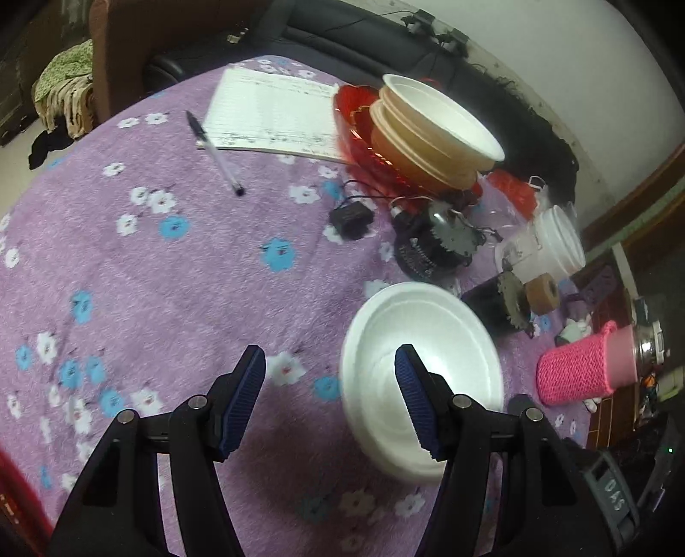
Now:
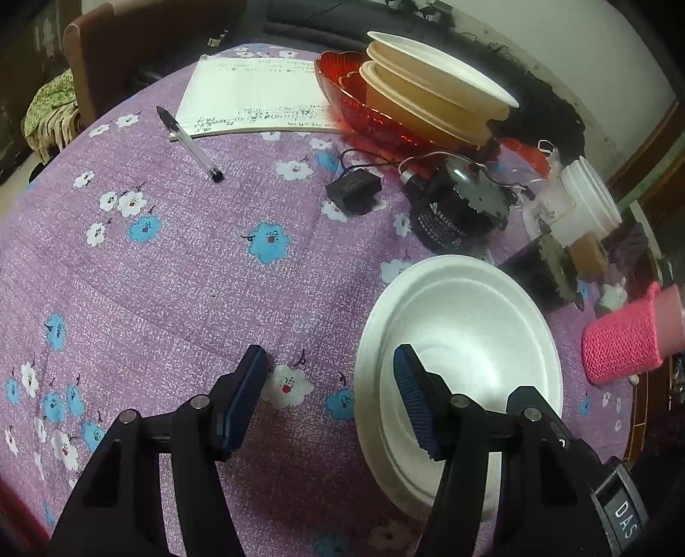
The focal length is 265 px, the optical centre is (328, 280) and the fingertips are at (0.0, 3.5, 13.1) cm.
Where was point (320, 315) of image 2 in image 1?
[316, 316]
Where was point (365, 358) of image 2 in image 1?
[347, 355]
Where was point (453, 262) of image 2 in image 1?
[421, 287]
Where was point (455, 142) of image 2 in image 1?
[441, 186]
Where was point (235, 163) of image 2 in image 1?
[255, 180]
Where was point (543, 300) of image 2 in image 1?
[495, 325]
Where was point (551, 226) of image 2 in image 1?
[514, 264]
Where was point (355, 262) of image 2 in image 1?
[347, 278]
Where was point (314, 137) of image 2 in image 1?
[322, 165]
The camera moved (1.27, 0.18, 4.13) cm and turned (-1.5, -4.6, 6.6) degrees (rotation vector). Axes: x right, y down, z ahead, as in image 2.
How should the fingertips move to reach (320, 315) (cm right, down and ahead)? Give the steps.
Match in image 1: (316, 316)
Lens distortion: small
Without the rotation = (316, 316) rotated by (1.5, 4.6, -6.6) degrees = (341, 309)
Parallax in x = 341 − 320 = 21 px
Pixels from centre = 341 − 328 = 13 px
Depth = (focal length × move right − pixels from centre × move ahead) ÷ parallax = (265 × 1.27 − 13 × 4.13) ÷ 21 = (336.55 − 53.69) ÷ 21 = 282.86 ÷ 21 = 13.5 cm
Right of the camera = (x − centre x) × depth ÷ focal length = (320 − 328) × 13.5 ÷ 265 = -0.4 cm
Down from the camera = (y − centre y) × depth ÷ focal length = (315 − 280) × 13.5 ÷ 265 = 1.8 cm
Offset = (right, down, depth) − fingertips = (-0.4, 1.8, 13.5) − (0.0, 3.5, 13.1) = (-0.4, -1.7, 0.4) cm
If I closed now, would that point be between the fingertips? maybe
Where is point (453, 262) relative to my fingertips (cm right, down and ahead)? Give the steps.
Match in image 1: (421, 287)
Lens distortion: small
Without the rotation = (421, 287) rotated by (1.5, 4.6, -6.6) degrees = (445, 268)
Parallax in x = 445 − 453 = -8 px, too small to triangulate
Depth by eye ≈ 12.5 cm
Right of the camera ≈ 6.4 cm
Down from the camera ≈ -1.0 cm
Offset = (right, down, depth) − fingertips = (6.4, -1.0, 12.5) − (0.0, 3.5, 13.1) = (6.4, -4.5, -0.6) cm
If I closed now, would that point be between the fingertips? no
